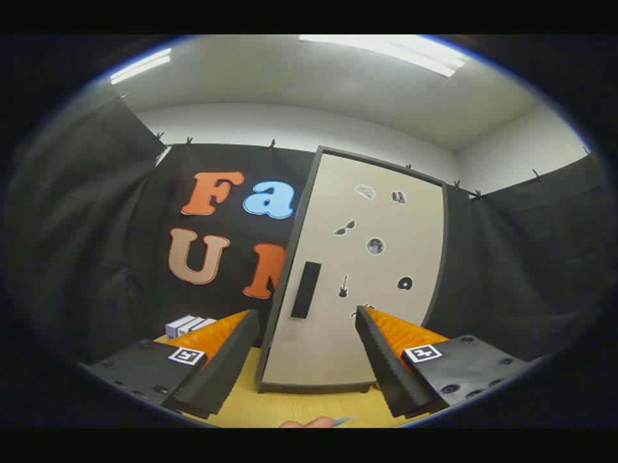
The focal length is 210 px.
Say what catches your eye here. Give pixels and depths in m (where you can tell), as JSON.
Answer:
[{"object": "cabinet door", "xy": [364, 270], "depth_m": 0.544}, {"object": "yellow desk", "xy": [277, 408]}]

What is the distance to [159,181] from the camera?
1.049m

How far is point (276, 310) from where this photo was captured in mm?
506

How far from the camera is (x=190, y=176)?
107.9 centimetres

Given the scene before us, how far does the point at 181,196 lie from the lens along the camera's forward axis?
1.040 m

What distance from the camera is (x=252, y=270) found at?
3.179 ft

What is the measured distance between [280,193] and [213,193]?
1.214 feet

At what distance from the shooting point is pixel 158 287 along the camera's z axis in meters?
0.905

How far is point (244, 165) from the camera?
112.1 centimetres

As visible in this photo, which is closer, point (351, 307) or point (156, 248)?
point (351, 307)

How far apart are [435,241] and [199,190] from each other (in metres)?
1.149

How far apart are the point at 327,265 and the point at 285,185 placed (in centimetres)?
70.7

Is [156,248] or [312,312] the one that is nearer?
[312,312]

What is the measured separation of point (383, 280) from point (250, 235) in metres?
0.693

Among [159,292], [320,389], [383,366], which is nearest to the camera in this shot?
[383,366]

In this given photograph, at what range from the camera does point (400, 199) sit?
591mm

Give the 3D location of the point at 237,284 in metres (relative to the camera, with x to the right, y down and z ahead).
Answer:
(-0.345, 0.291, 0.944)

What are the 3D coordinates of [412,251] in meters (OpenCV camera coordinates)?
(0.307, 0.066, 0.569)
